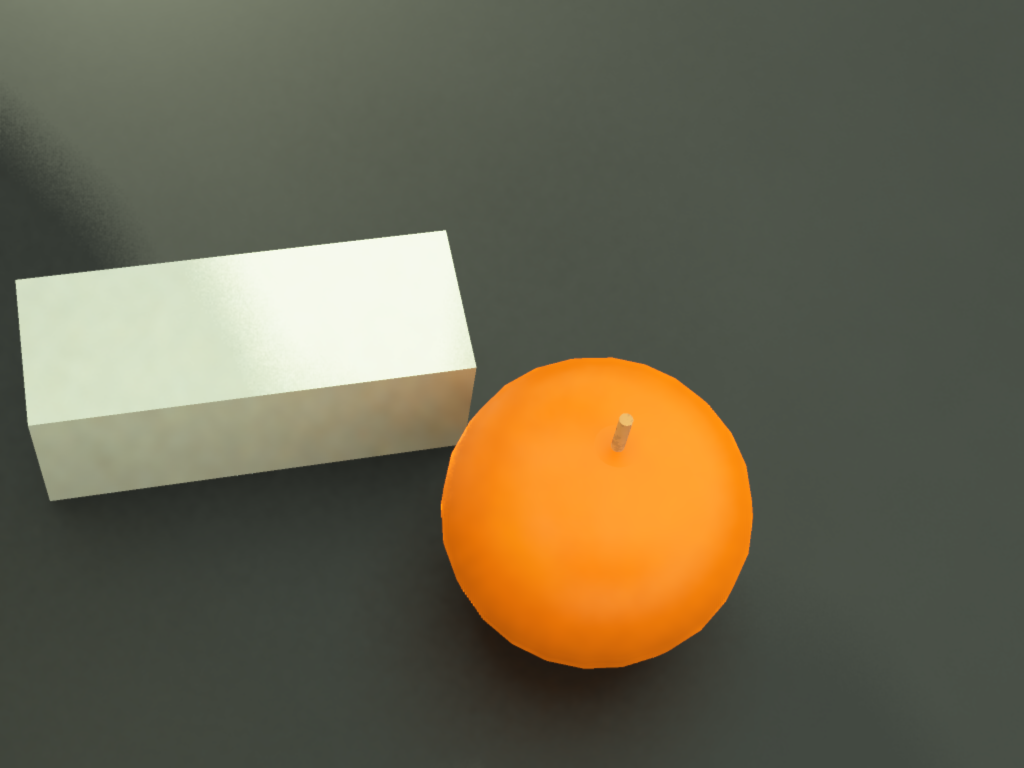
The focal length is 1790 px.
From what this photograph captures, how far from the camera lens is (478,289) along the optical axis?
1.316 feet

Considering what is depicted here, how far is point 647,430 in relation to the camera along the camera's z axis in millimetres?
325

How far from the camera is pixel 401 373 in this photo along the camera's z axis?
35.1 cm

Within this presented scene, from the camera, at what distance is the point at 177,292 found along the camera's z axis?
355mm

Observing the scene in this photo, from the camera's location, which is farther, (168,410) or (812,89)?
(812,89)

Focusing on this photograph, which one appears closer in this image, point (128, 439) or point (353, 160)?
point (128, 439)

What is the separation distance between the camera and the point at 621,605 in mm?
321

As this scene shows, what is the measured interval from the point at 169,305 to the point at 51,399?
0.030m

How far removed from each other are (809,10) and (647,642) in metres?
0.195

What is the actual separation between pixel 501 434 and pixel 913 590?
10.4 centimetres

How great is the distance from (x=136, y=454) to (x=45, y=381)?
2.5 centimetres

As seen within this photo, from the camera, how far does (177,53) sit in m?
0.425

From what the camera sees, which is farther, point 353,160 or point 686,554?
point 353,160

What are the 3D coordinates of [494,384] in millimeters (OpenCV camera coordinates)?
(-4, 0, 390)

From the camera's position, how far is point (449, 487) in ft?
1.108

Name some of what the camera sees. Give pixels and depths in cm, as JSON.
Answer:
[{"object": "block", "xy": [244, 363], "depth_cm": 34.8}]

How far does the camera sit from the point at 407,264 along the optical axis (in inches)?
14.30

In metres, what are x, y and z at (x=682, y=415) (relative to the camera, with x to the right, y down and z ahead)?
(0.032, 0.006, 0.330)
